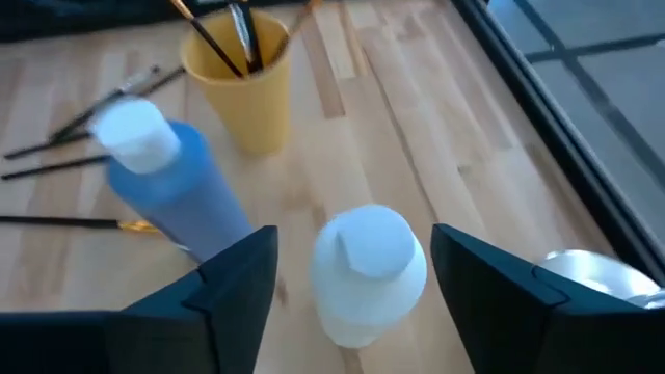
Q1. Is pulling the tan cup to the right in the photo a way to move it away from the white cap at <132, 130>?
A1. yes

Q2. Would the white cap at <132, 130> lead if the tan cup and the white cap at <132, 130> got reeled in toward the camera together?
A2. yes

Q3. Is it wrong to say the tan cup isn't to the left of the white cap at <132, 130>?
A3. no

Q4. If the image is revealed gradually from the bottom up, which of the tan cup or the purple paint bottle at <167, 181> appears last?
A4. the tan cup

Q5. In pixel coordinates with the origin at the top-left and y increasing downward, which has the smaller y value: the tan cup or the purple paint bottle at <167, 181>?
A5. the tan cup

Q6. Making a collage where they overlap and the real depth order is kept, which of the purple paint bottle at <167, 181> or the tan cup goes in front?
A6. the purple paint bottle

